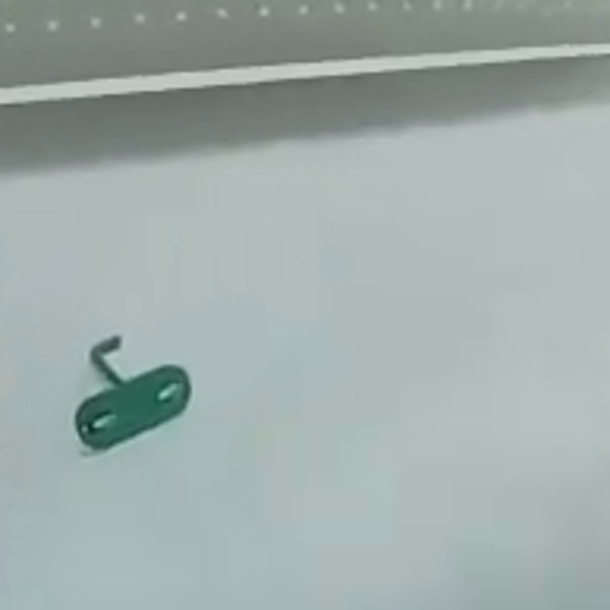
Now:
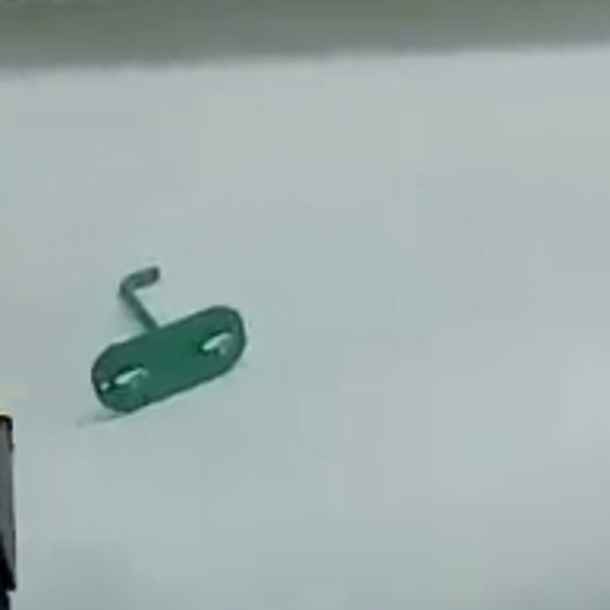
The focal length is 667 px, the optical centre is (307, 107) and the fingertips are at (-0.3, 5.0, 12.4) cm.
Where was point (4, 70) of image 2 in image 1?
out of view
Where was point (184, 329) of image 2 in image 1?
[143, 383]
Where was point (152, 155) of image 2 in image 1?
[108, 243]
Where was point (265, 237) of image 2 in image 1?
[210, 305]
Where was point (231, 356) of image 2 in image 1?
[180, 403]
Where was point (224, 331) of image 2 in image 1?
[173, 383]
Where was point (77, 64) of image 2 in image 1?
[39, 165]
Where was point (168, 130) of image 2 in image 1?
[120, 220]
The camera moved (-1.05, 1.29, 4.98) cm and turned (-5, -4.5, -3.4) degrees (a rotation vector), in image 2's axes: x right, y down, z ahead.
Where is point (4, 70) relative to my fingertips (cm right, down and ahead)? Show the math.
In image 1: out of view, so can't triangulate
Estimated depth ≈ 27.8 cm
Right of the camera ≈ -13.6 cm
Down from the camera ≈ -1.7 cm
Offset = (right, down, depth) - fingertips = (-13.6, -1.7, 27.8) - (-0.3, 5.0, 12.4) = (-13.3, -6.7, 15.4) cm
Would closing now pinch that exact spot? no
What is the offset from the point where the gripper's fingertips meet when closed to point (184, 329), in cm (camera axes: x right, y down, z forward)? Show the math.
In image 1: (143, 383)
Lens distortion: too large to triangulate
Estimated depth ≈ 16.5 cm
Right of the camera ≈ -3.2 cm
Down from the camera ≈ 5.8 cm
Offset = (right, down, depth) - fingertips = (-3.2, 5.8, 16.5) - (-0.3, 5.0, 12.4) = (-2.9, 0.8, 4.1) cm
Would closing now pinch that exact spot? no
